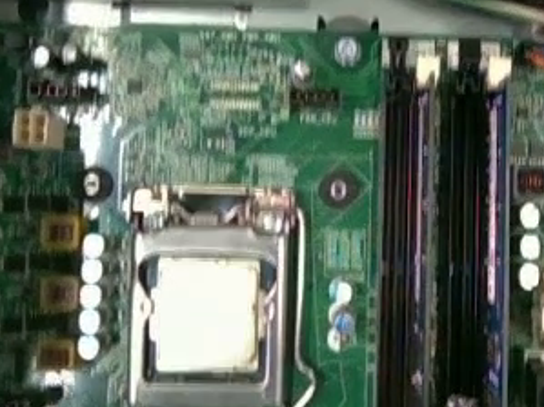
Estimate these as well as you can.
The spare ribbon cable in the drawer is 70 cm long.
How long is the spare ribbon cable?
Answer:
70 cm
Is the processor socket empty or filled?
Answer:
The socket is filled, with a processor sitting in it.
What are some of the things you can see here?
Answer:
A circuit board, a processor in its socket, memory slots and capacitors
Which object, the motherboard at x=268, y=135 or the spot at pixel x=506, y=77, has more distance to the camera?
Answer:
the motherboard at x=268, y=135
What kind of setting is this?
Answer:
The inside of a computer
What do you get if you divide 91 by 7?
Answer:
Dividing 91 by 7 gives 13.
